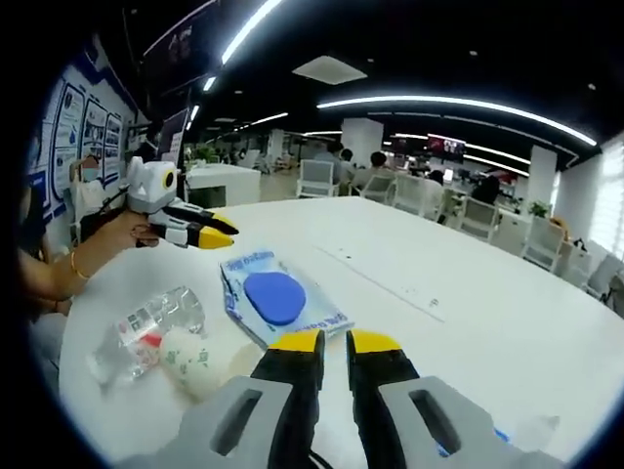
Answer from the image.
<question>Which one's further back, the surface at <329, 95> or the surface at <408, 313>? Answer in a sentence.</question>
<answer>It's the surface at <329, 95>.</answer>
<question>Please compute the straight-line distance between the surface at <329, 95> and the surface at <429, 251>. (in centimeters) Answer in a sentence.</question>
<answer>They're about 476.3 cm apart.</answer>
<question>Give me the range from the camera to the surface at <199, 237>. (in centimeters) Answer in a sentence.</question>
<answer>I'd estimate 25.5 cm.</answer>
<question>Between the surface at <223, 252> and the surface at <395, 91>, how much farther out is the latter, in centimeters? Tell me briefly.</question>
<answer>Roughly 268.1 cm farther from the camera.</answer>
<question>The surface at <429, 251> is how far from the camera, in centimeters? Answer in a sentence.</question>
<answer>It's about 52.5 cm away.</answer>
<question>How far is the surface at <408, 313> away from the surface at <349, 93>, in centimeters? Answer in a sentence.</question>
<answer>It's about 473.7 cm.</answer>
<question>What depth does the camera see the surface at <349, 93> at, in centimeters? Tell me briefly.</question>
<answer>Around 371.0 cm.</answer>
